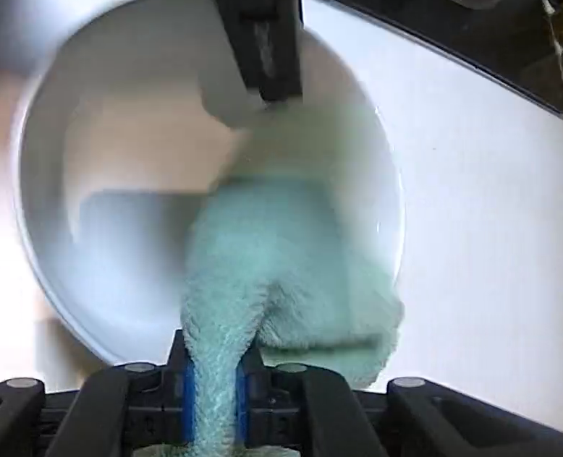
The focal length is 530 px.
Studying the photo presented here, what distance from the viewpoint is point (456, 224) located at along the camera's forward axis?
13.87 inches

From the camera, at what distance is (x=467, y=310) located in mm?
344

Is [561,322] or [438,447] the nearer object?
[438,447]

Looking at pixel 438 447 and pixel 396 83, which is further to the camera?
pixel 396 83

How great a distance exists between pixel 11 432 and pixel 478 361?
332 mm

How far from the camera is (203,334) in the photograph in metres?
0.119

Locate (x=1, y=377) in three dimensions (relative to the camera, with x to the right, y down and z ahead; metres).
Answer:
(-0.117, 0.065, 0.200)

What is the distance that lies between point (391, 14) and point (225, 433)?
0.324m

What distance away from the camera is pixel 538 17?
47.2 centimetres

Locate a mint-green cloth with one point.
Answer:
[287,238]

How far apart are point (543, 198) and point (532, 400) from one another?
0.535 feet

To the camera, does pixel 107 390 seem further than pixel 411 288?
No

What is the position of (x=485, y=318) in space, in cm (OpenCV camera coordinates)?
(14.3, 6.3, 35.3)

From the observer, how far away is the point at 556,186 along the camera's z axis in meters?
0.430

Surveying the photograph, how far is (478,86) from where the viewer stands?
0.398 m

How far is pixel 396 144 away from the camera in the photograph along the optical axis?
33.8 cm

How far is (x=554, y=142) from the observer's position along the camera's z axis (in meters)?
0.443

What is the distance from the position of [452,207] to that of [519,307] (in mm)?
99
